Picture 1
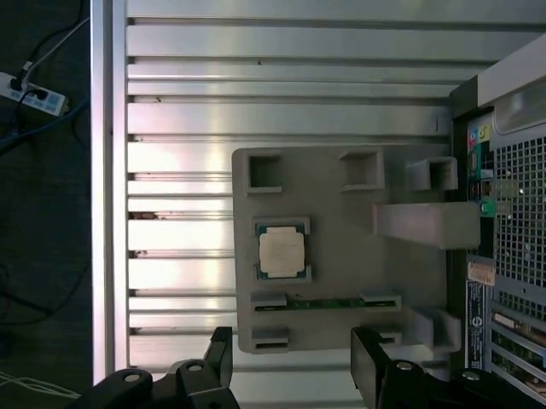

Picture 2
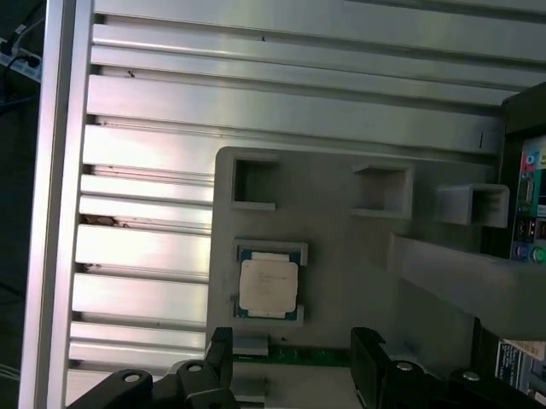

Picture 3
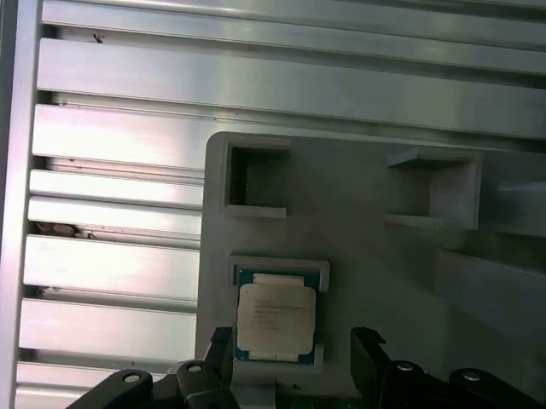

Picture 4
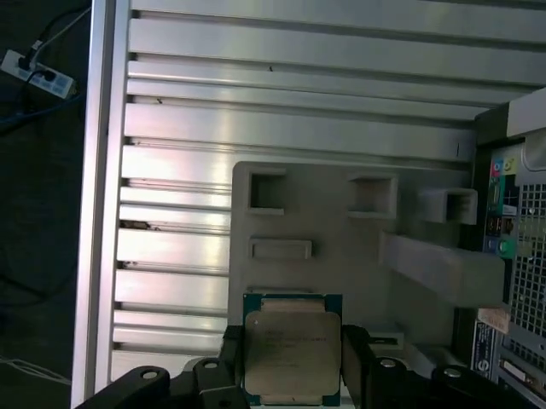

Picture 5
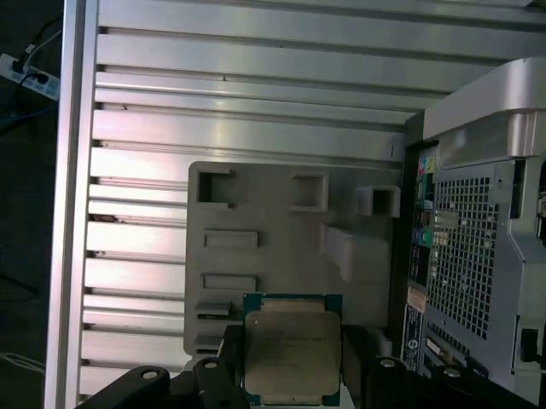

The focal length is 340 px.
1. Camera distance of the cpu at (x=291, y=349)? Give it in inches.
5.9in
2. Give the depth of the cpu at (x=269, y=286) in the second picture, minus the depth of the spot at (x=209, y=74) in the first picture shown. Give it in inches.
-3.6in
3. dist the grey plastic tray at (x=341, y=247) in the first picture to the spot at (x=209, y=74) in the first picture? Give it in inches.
8.8in
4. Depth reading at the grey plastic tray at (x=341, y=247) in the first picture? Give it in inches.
13.5in
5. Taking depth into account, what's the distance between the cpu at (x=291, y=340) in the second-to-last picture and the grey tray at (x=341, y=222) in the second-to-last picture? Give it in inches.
7.2in
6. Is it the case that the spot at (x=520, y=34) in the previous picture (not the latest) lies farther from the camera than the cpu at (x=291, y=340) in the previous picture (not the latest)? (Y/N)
Y
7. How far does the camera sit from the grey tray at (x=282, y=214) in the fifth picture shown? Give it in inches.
13.9in
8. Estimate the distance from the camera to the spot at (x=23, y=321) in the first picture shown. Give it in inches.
45.3in
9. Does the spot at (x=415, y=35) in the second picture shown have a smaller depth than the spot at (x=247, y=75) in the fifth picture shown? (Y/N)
Y
